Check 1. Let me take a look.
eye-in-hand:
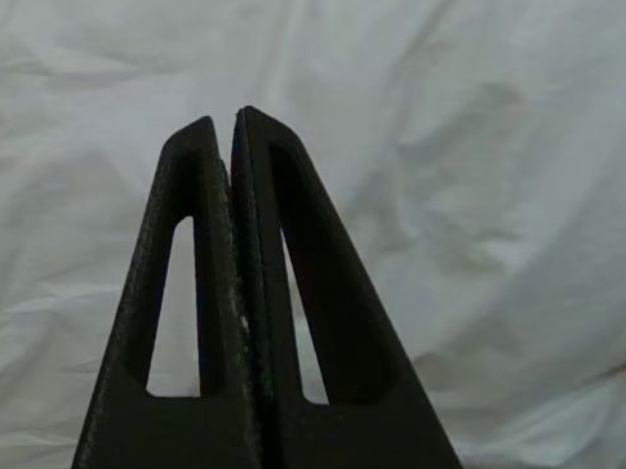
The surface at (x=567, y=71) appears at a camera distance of 49.9 cm.
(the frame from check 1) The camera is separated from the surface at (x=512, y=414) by 55.3 cm.
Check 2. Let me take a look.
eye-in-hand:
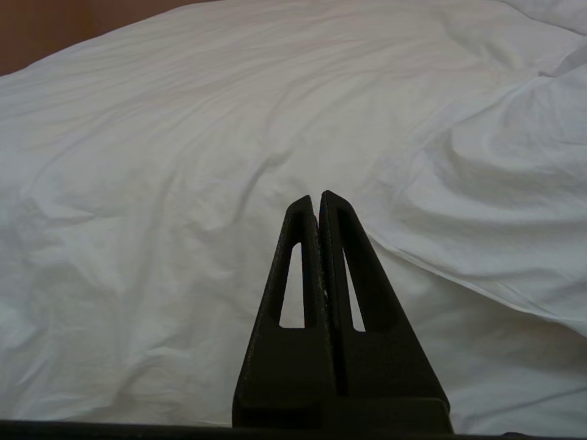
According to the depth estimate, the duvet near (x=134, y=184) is 45.8 cm from the camera.
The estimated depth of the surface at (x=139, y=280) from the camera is 43.1 cm.
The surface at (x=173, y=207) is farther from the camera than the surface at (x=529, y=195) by 7.2 cm.
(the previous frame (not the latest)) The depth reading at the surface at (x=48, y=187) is 46.4 cm.
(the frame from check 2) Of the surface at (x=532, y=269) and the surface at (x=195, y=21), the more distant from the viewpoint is the surface at (x=195, y=21).
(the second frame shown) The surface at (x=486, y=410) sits 45.6 cm from the camera.
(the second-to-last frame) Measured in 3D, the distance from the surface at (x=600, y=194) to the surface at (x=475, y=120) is 8.0 cm.
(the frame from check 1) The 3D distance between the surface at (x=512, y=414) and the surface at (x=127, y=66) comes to 31.9 cm.
